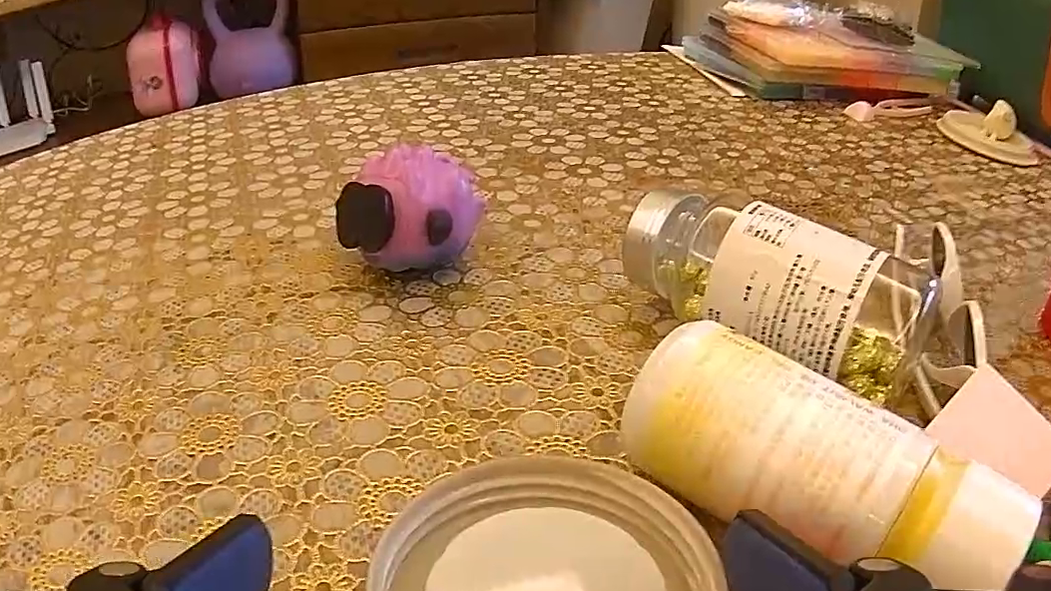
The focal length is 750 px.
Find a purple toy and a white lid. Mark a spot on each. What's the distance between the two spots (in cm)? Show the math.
Purple toy: pixel (414, 208), depth: about 27.0 cm
White lid: pixel (985, 532), depth: about 13.4 cm
Gap across the image: about 16.5 cm
Depth gap = 27.0 - 13.4 = 13.6 cm
Distance = sqrt(gap across the image^2 + depth gap^2) = sqrt(16.5^2 + 13.6^2) = 21.4 cm
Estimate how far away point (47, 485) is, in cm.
20.1
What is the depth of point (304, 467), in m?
0.213
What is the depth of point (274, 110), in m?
0.471
